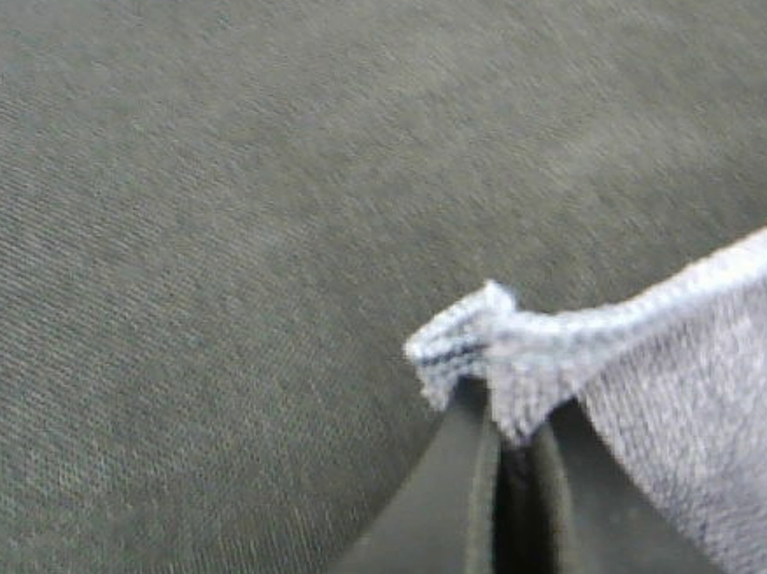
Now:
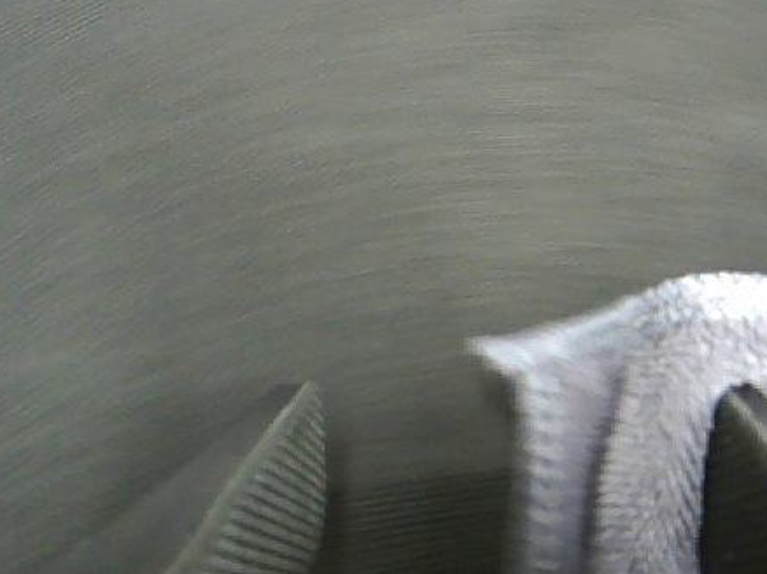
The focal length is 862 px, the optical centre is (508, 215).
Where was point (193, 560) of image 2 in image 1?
on the gripper
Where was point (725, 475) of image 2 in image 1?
on the gripper
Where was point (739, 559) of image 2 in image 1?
on the gripper
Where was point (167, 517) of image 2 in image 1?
on the gripper
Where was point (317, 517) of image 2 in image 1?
on the gripper
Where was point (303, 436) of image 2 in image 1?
on the gripper
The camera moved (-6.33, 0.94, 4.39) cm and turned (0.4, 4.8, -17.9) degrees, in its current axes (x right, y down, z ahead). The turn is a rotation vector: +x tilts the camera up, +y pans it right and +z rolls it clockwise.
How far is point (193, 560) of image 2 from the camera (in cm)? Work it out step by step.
In image 1: it moves with the camera, so can't triangulate
Depth by eye: about 7.5 cm
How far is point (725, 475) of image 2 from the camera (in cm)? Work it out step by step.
In image 1: it moves with the camera, so can't triangulate
Depth by eye: about 10.8 cm
